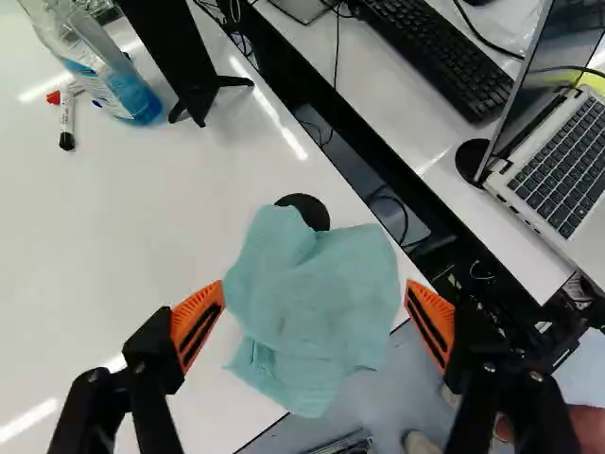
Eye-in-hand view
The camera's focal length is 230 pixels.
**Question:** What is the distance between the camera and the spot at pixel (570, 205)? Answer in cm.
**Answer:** 29.8 cm.

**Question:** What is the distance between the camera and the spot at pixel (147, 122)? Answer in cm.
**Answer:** 36.8 cm.

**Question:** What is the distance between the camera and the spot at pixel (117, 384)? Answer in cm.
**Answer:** 10.0 cm.

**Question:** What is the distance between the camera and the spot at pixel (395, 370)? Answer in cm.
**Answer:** 92.1 cm.

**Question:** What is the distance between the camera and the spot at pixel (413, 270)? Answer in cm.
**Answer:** 30.3 cm.

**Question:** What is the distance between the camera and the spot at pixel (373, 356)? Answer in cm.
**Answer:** 25.2 cm.

